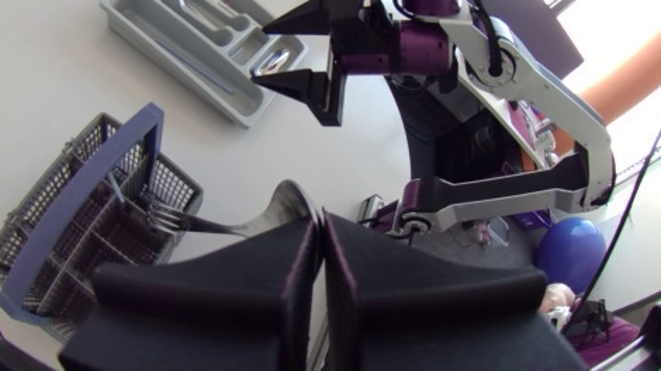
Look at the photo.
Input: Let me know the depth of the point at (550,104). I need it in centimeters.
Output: About 25.7 cm.
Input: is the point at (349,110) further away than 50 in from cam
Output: No.
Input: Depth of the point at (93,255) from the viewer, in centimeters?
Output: About 29.9 cm.
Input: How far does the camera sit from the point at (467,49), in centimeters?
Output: About 23.9 cm.
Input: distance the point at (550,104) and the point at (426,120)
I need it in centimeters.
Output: About 210.1 cm.
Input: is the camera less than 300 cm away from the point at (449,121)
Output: Yes.
